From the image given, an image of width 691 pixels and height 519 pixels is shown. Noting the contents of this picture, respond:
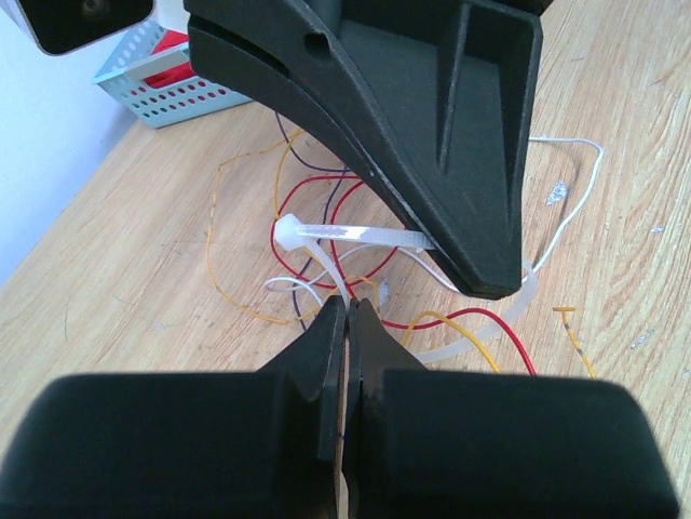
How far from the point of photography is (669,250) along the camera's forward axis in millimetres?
200

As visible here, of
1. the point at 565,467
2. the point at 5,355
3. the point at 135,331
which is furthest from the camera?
the point at 5,355

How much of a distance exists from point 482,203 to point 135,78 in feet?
1.479

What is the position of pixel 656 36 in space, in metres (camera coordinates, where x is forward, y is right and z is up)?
(0.269, 0.200, 0.144)

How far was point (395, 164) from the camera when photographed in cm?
10.5

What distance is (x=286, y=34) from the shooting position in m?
0.101

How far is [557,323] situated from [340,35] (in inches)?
6.67

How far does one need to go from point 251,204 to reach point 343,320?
26.2cm

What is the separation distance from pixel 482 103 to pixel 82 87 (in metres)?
0.608

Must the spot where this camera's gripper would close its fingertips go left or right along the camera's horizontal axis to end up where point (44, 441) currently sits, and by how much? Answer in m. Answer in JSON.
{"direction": "left", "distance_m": 0.016}

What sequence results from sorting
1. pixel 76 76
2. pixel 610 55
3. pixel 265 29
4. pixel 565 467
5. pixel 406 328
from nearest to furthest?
pixel 565 467 < pixel 265 29 < pixel 406 328 < pixel 610 55 < pixel 76 76

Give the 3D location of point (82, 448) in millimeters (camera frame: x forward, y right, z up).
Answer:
(31, -19, -14)

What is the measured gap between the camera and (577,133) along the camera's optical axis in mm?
257

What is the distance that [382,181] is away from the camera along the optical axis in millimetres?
111

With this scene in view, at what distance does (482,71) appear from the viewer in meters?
0.118

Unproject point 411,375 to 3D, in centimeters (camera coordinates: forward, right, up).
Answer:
(3.4, 0.5, -0.9)

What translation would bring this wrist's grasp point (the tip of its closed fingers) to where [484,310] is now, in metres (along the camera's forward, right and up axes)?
(0.073, 0.079, -0.008)

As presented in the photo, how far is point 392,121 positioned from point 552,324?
0.150 m

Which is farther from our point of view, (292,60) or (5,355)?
(5,355)

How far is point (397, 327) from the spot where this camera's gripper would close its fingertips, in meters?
0.100

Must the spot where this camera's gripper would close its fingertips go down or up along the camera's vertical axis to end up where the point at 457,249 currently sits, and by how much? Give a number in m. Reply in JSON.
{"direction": "up", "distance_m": 0.021}

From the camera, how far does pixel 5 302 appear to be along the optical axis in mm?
448

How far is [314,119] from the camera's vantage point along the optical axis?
0.403ft

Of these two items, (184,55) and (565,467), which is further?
(184,55)

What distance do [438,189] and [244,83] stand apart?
0.071 metres

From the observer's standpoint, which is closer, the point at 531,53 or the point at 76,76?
the point at 531,53

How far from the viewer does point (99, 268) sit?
0.405 m
